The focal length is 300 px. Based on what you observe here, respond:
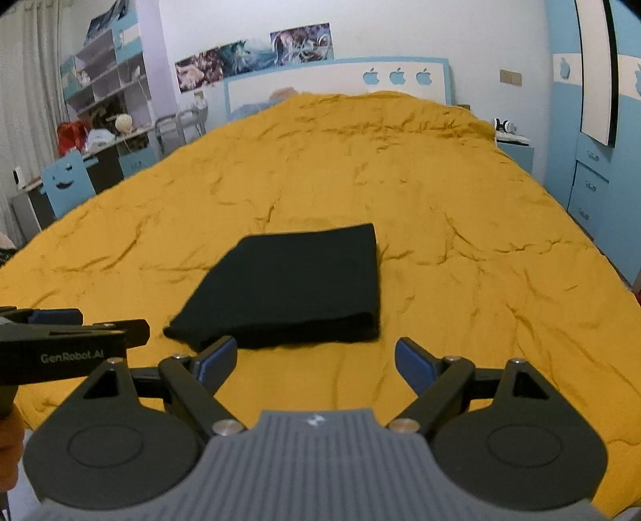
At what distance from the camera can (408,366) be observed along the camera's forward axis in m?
0.117

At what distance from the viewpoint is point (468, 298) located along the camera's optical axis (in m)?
0.332

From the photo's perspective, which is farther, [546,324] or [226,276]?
[226,276]

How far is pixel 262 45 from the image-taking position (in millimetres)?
1661

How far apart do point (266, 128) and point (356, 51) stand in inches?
36.51

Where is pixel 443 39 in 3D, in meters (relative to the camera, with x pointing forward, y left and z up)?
(1.388, -0.825, 1.495)

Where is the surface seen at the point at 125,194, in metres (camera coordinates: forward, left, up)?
(0.873, 0.667, 0.260)

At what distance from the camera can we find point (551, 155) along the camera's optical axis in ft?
5.069

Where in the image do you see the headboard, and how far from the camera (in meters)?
(337, 84), 1.710 meters

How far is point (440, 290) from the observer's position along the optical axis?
35.1cm

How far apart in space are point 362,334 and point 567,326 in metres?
0.246

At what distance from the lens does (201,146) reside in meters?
1.230

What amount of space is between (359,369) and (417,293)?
0.135m

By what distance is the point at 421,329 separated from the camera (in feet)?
0.993

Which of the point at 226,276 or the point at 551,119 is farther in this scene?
the point at 551,119

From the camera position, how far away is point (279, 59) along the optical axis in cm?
170.8

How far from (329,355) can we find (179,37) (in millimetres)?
2622
